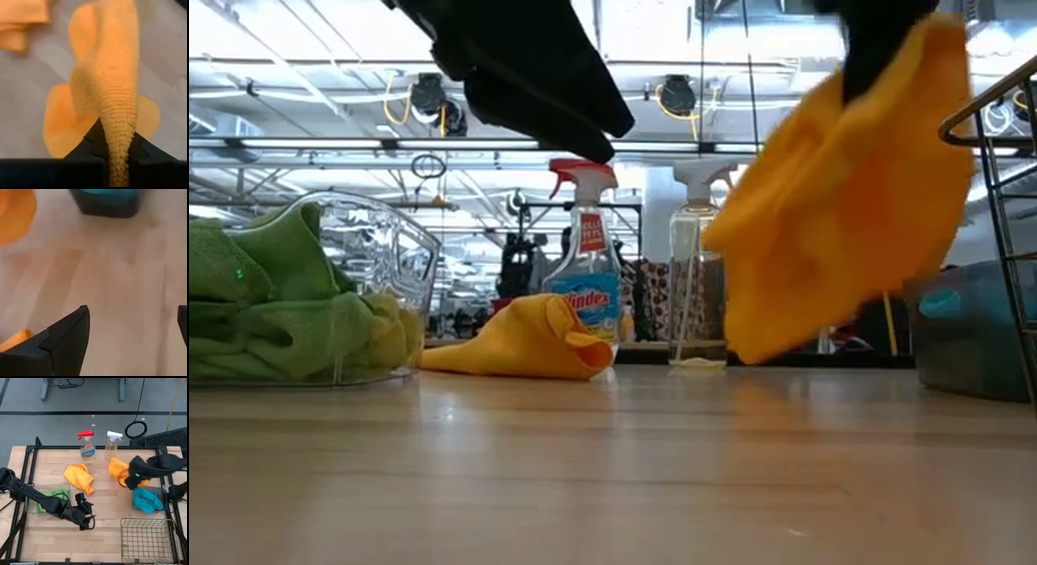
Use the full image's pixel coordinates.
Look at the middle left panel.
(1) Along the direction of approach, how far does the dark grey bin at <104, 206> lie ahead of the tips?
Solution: 253 mm
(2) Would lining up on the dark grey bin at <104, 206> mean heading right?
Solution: no
